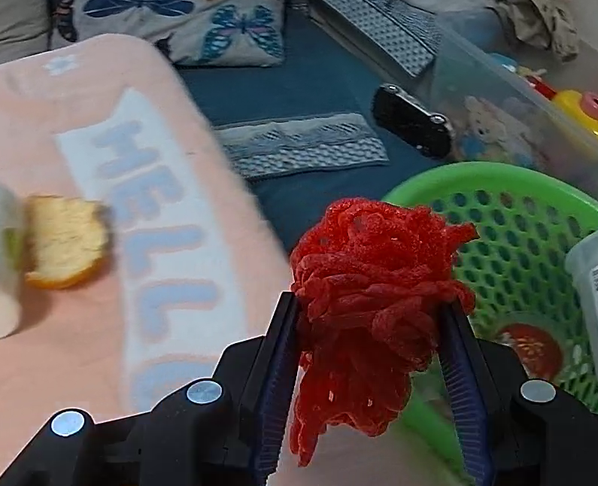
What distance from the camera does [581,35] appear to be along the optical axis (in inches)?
29.06

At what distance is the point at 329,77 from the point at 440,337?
0.995 m

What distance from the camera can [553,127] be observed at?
594 mm

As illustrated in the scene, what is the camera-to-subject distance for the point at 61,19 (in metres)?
0.906

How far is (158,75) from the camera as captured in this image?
0.428 m

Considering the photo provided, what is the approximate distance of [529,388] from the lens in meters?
0.076

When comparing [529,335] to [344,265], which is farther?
[529,335]

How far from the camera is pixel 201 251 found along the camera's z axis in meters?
0.303

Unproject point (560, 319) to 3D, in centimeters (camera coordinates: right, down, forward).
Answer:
(25.5, 8.3, 40.5)

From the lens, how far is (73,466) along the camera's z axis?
6.1cm

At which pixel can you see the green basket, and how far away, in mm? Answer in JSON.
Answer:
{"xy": [526, 198], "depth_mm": 369}

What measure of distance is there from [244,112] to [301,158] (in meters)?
0.185

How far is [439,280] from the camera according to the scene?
0.363ft

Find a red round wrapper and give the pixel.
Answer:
[529,348]

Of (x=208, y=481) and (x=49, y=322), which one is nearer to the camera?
(x=208, y=481)

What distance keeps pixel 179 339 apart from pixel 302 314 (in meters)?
0.172

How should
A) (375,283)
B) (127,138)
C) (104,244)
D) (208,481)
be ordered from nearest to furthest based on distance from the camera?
1. (208,481)
2. (375,283)
3. (104,244)
4. (127,138)

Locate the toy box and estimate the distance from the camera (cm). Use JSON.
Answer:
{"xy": [563, 115], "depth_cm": 55.2}

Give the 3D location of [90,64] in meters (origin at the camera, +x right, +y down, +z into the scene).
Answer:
(-0.230, -0.182, 0.435)
